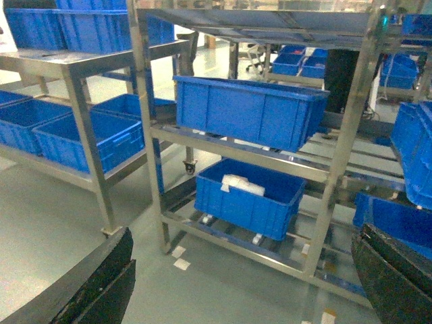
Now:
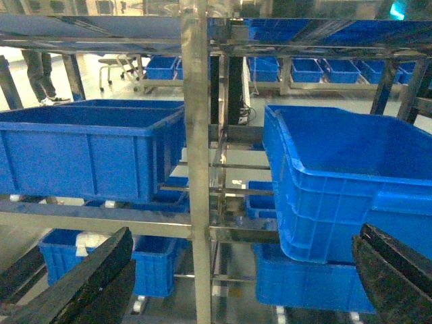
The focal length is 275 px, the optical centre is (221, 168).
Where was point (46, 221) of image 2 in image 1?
[225, 149]
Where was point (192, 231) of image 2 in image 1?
[328, 177]
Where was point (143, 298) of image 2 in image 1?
[260, 236]
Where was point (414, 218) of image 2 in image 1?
out of view
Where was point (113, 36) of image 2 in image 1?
[294, 27]
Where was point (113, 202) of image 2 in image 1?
[268, 148]
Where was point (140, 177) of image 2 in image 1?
[294, 132]
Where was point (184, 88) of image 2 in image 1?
[357, 64]
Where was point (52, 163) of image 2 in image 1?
[235, 112]
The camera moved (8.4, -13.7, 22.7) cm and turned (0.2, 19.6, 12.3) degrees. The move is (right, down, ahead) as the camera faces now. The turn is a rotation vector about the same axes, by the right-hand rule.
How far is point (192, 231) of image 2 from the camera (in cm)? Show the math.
In image 1: (328, 177)
Lens distortion: small
Corrected for the turn = (328, 177) rotated by (-0.2, -19.6, -12.3) degrees = (229, 166)
Parallax in y = 166 - 231 = -65 px
Pixels from centre = 166 - 168 = -2 px
Depth = (focal length * move down - pixels from centre * move ahead) / parallax = (275 * (-13.7) - (-2) * 22.7) / (-65) = (-3767.5 - (-45.4)) / (-65) = -3722.1 / (-65) = 57.3 cm
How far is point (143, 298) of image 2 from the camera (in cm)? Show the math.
In image 1: (260, 236)
Lens distortion: small
Corrected for the turn = (260, 236) rotated by (-0.2, -19.6, -12.3) degrees = (180, 237)
Parallax in y = 237 - 298 = -61 px
Pixels from centre = 237 - 168 = 69 px
Depth = (focal length * move down - pixels from centre * move ahead) / parallax = (275 * (-13.7) - 69 * 22.7) / (-61) = (-3767.5 - 1566.3) / (-61) = -5333.8 / (-61) = 87.4 cm
